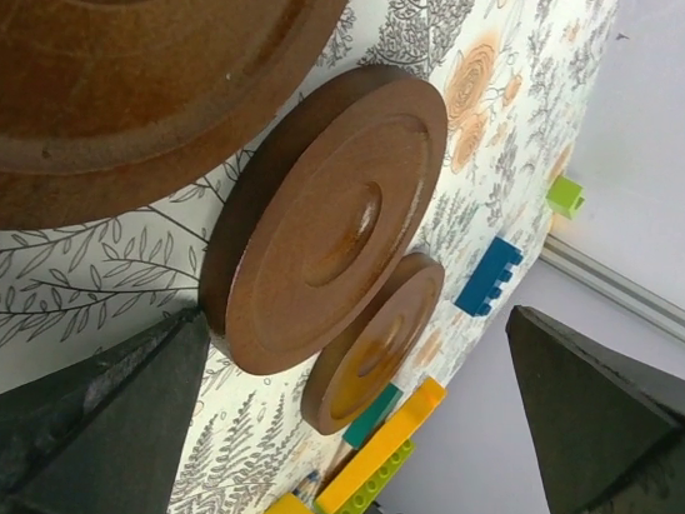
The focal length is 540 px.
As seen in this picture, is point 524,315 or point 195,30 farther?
point 524,315

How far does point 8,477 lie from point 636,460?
86 millimetres

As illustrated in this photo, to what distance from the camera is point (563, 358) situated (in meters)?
0.107

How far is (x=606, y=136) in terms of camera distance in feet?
1.604

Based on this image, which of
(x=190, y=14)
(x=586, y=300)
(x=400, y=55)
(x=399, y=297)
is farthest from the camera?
(x=586, y=300)

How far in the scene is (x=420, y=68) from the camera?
0.586 feet

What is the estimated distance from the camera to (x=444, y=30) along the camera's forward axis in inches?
6.95

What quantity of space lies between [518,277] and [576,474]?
0.580m

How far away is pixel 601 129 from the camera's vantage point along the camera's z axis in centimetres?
48.5

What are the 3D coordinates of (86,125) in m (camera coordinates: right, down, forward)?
(-0.040, -0.020, 0.085)

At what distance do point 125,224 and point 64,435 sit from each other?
0.154ft

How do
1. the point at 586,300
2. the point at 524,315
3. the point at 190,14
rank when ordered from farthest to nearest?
the point at 586,300, the point at 524,315, the point at 190,14

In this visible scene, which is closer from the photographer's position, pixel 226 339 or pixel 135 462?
pixel 135 462

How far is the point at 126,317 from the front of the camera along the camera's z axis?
13.0cm

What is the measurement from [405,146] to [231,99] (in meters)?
0.085

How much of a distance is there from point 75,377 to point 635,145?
19.89 inches

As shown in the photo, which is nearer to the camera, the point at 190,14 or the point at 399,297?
the point at 190,14

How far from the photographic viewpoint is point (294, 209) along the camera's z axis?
0.146 m

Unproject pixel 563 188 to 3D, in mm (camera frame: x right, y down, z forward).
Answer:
(209, -65, 503)

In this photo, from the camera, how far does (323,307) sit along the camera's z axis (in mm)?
198

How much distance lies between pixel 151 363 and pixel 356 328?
13.9cm

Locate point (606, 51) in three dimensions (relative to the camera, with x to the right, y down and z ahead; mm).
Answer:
(205, -159, 408)

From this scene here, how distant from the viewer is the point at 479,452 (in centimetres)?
65.1
